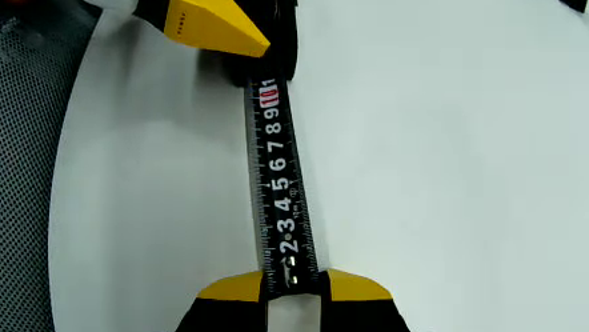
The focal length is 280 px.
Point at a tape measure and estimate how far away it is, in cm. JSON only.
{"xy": [281, 215], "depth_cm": 11.5}
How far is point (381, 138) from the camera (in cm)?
14.8
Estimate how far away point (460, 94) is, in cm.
15.7
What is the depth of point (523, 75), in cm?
16.1
